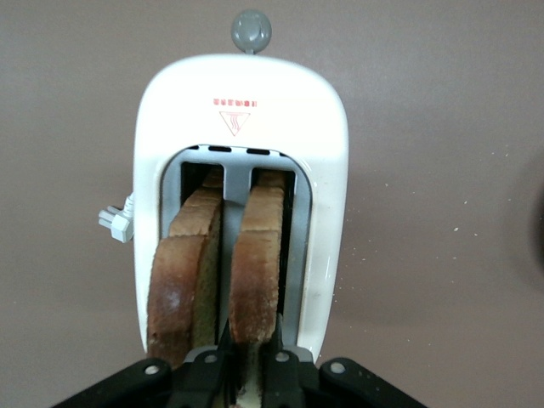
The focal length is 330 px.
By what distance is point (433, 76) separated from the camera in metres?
0.32

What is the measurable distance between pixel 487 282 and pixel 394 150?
186mm

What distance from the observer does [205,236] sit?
6.21 inches

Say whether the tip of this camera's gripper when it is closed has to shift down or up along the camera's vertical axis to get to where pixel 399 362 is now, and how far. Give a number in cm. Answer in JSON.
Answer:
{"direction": "down", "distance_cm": 12.5}

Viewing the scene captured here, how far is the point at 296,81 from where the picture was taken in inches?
6.84

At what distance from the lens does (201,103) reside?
0.18 m

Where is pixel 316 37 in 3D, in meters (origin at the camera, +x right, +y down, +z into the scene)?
(0.040, -0.163, 0.315)

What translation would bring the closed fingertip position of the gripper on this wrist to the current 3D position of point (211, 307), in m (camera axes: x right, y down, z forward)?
(-0.022, -0.011, 0.006)

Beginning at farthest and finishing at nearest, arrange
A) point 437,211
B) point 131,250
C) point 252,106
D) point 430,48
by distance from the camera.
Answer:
point 131,250
point 437,211
point 430,48
point 252,106

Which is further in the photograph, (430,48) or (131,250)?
(131,250)

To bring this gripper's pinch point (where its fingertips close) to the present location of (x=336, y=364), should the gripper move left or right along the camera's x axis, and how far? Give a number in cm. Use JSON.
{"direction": "right", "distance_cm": 3.1}

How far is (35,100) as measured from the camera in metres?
0.34

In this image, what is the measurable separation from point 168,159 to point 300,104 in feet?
0.26

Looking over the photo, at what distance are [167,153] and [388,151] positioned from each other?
23.6 cm

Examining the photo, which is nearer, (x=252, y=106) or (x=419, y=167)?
(x=252, y=106)

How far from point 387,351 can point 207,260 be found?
32.1cm

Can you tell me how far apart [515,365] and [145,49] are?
542 mm

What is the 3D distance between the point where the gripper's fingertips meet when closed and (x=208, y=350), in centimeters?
4.4

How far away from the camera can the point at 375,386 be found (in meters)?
0.10

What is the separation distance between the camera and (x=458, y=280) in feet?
1.21

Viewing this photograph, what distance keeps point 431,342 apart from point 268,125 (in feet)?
1.14

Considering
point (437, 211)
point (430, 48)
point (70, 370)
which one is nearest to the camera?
point (430, 48)

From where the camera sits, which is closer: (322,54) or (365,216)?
(322,54)

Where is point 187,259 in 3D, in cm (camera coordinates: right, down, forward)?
(-3.7, 2.2, 14.1)

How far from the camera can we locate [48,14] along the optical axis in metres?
0.32

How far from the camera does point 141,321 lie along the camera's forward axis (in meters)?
0.21

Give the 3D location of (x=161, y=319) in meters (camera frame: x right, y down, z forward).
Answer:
(-0.046, 0.046, 0.135)
